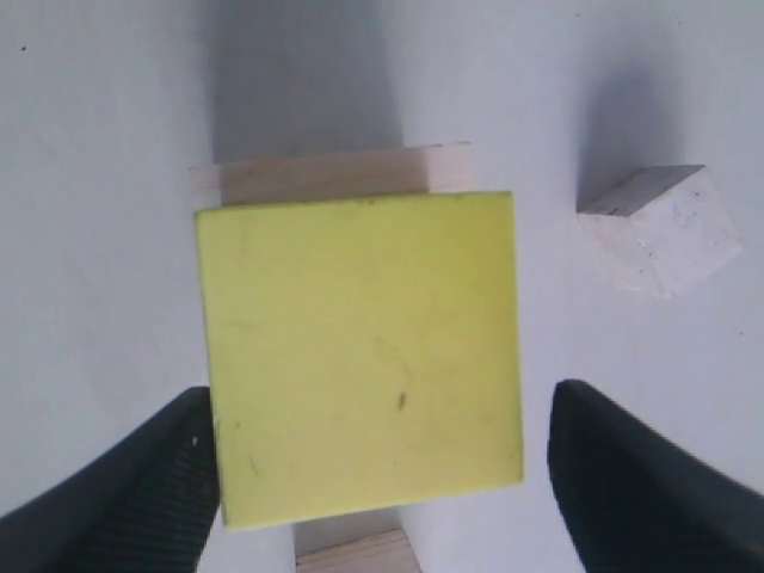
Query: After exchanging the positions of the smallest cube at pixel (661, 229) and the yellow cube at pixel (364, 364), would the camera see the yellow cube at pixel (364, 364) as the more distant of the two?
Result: yes
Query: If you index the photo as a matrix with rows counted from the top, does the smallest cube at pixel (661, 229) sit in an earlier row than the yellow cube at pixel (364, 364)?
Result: yes
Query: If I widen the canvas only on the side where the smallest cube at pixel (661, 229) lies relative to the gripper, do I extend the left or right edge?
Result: right
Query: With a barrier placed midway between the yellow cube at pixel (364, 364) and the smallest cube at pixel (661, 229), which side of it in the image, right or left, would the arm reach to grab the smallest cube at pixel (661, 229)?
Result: right
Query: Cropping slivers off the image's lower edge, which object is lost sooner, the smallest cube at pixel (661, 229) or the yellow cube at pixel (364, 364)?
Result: the yellow cube
